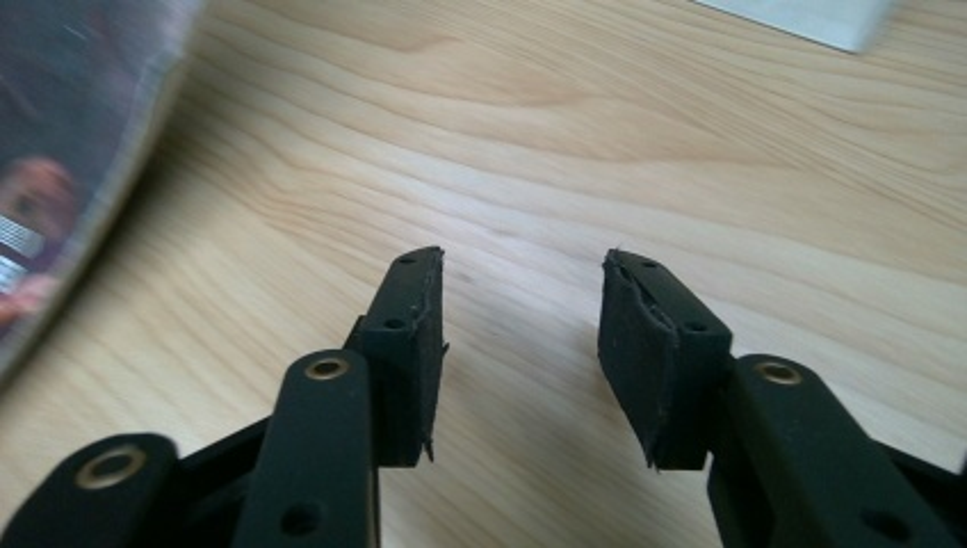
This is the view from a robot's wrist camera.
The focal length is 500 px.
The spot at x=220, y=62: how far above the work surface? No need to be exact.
Approx. 0 cm
